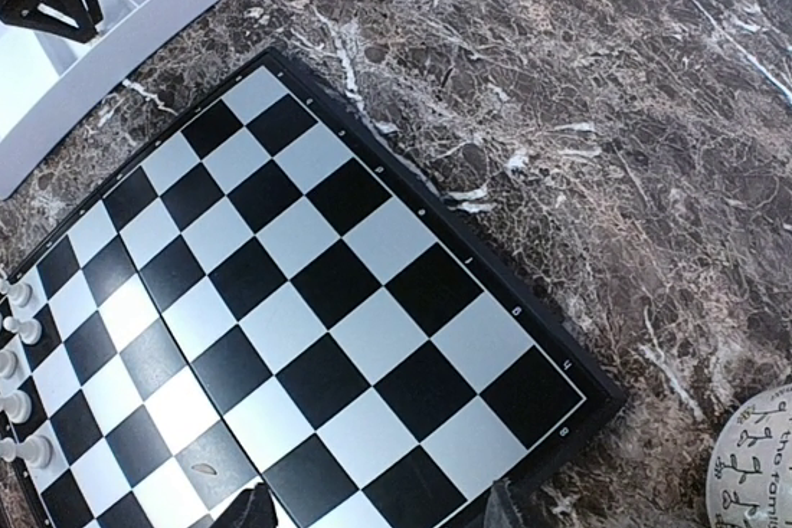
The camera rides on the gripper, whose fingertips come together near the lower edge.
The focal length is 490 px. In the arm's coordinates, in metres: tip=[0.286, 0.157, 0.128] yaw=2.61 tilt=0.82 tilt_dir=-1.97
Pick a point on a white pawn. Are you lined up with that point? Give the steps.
White pawn: at (15, 404)
Where the gripper would land, going straight down: (416, 479)
Error right in the image ≈ -0.221 m
Error up in the image ≈ 0.019 m
Image right, in the arm's axes = (cos(yaw), sin(yaw)) = (cos(2.61), sin(2.61)) = (-0.862, 0.507)
Image up, in the arm's axes = (-sin(yaw), cos(yaw)) = (-0.507, -0.862)
Move = error right * image right + error up * image up = -0.221 * (-0.862, 0.507) + 0.019 * (-0.507, -0.862) = (0.181, -0.128) m
Goal = tip + move = (0.286, 0.157) + (0.181, -0.128) = (0.467, 0.029) m
Length of the move = sqrt(0.181^2 + (-0.128)^2) = 0.222 m
Lined up (within 0.02 m)? 0.222 >= 0.02, so no
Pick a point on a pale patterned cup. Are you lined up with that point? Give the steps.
Pale patterned cup: at (776, 484)
Where the gripper would land, going straight down: (416, 479)
Error right in the image ≈ 0.131 m
Error up in the image ≈ -0.014 m
Image right, in the arm's axes = (cos(yaw), sin(yaw)) = (cos(2.61), sin(2.61)) = (-0.862, 0.507)
Image up, in the arm's axes = (-sin(yaw), cos(yaw)) = (-0.507, -0.862)
Move = error right * image right + error up * image up = 0.131 * (-0.862, 0.507) + (-0.014) * (-0.507, -0.862) = (-0.106, 0.078) m
Goal = tip + move = (0.286, 0.157) + (-0.106, 0.078) = (0.180, 0.235) m
Length of the move = sqrt((-0.106)^2 + 0.078^2) = 0.132 m
Lined up (within 0.02 m)? 0.132 >= 0.02, so no
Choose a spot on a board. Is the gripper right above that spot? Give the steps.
Board: at (262, 305)
Where the gripper would land, going straight down: (416, 479)
Error right in the image ≈ -0.070 m
Error up in the image ≈ 0.077 m
Image right, in the arm's axes = (cos(yaw), sin(yaw)) = (cos(2.61), sin(2.61)) = (-0.862, 0.507)
Image up, in the arm's axes = (-sin(yaw), cos(yaw)) = (-0.507, -0.862)
Move = error right * image right + error up * image up = -0.070 * (-0.862, 0.507) + 0.077 * (-0.507, -0.862) = (0.021, -0.102) m
Goal = tip + move = (0.286, 0.157) + (0.021, -0.102) = (0.307, 0.055) m
Length of the move = sqrt(0.021^2 + (-0.102)^2) = 0.104 m
Lined up (within 0.02 m)? 0.104 >= 0.02, so no
